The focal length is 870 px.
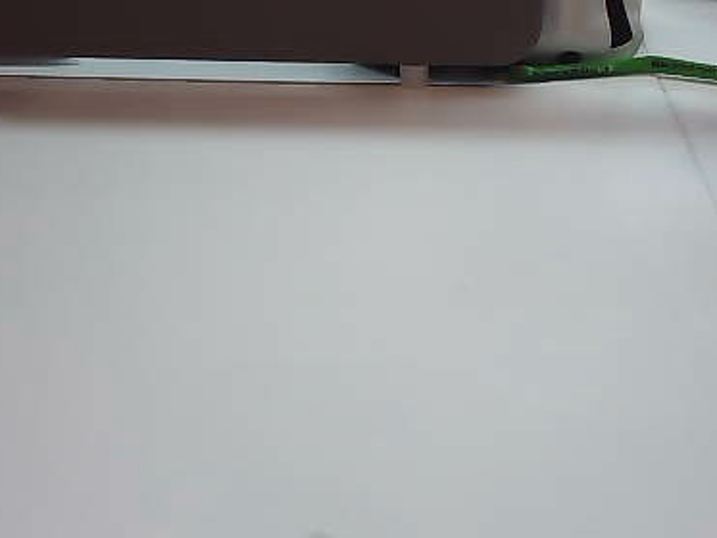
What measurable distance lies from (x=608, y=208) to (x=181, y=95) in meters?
0.377

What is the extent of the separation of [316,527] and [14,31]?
1.922ft

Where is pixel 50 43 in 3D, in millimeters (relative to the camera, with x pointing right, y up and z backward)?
(-260, 191, -744)

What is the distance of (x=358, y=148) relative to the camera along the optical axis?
61.2 cm

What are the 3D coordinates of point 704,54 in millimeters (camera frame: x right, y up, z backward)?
(315, 195, -775)

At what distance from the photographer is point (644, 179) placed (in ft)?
1.809

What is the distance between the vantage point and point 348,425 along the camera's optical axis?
14.20 inches

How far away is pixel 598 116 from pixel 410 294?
11.46 inches

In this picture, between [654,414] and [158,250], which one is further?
[158,250]

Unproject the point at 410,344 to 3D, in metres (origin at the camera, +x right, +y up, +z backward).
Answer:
(0.024, -0.035, -0.407)

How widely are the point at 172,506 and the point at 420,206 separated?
260 millimetres

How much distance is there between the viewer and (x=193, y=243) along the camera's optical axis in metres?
0.502

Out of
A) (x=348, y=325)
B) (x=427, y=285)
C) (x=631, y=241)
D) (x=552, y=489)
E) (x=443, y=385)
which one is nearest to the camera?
(x=552, y=489)

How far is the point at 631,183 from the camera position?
549 millimetres

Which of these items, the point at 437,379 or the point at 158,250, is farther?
the point at 158,250

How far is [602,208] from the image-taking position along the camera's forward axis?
51.9 centimetres

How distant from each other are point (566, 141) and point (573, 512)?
1.163 feet

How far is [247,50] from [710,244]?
41.5 cm

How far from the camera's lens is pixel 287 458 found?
34.6cm

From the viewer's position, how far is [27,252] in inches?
19.68

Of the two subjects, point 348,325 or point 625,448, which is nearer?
point 625,448

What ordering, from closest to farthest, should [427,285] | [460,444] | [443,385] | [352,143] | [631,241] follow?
[460,444] < [443,385] < [427,285] < [631,241] < [352,143]

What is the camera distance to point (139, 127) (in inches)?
26.18
